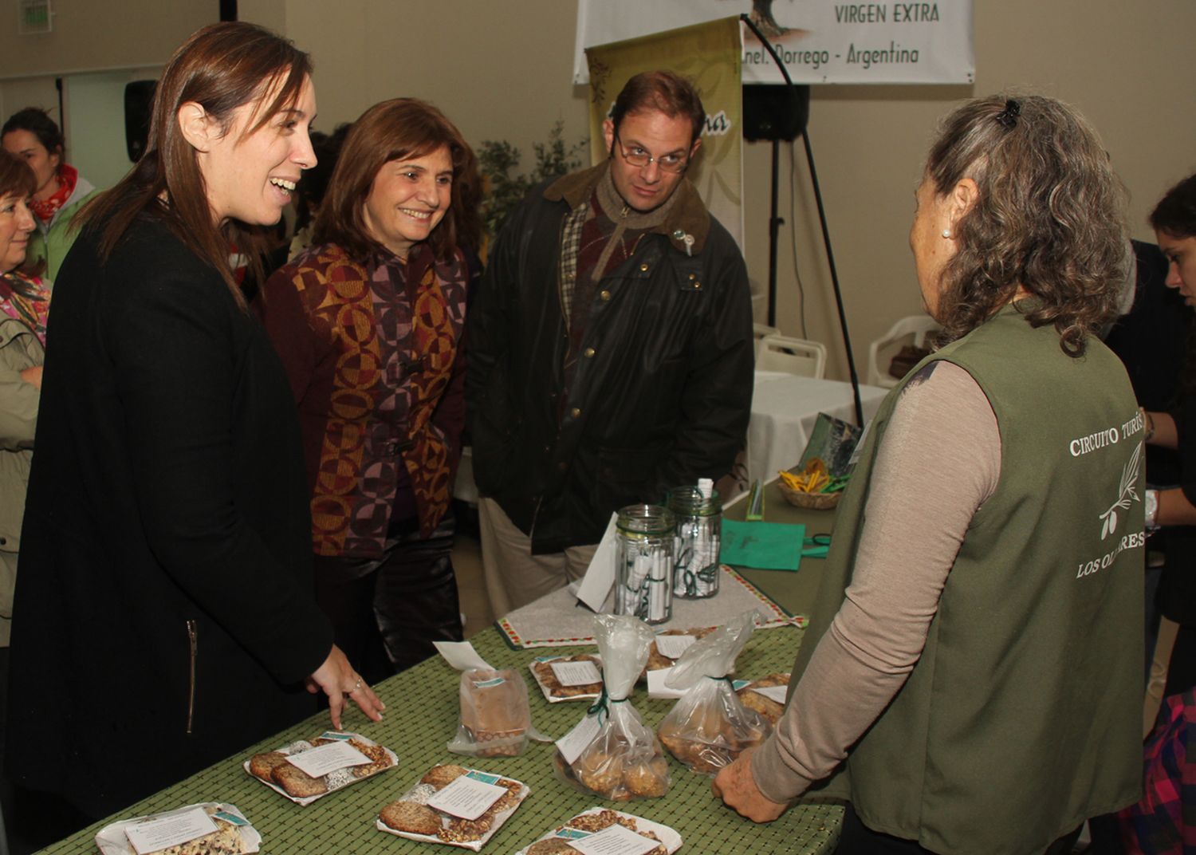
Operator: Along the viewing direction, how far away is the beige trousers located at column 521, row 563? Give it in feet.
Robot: Approx. 9.5ft.
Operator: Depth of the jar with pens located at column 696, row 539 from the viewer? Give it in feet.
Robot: Approx. 7.6ft.
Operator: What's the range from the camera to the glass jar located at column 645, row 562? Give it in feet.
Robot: Approx. 7.3ft.
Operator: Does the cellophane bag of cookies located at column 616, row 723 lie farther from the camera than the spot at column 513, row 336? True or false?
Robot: False.
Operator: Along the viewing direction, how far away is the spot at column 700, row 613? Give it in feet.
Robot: Approx. 7.6ft.
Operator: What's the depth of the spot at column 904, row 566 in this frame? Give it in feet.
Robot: Approx. 5.4ft.
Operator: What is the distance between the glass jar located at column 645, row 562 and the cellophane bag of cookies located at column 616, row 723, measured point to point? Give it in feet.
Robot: Approx. 1.2ft.
